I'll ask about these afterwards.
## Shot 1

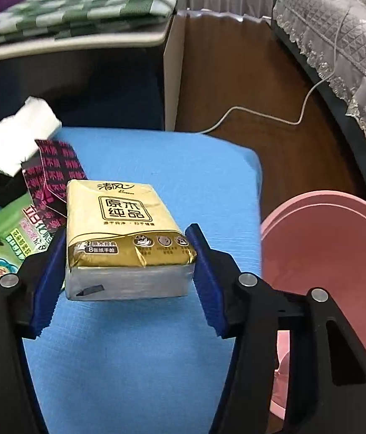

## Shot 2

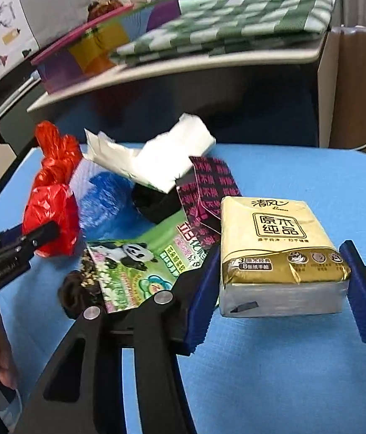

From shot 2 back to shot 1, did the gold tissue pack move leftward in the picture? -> yes
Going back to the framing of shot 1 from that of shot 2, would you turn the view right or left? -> right
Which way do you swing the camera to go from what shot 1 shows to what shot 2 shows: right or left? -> left
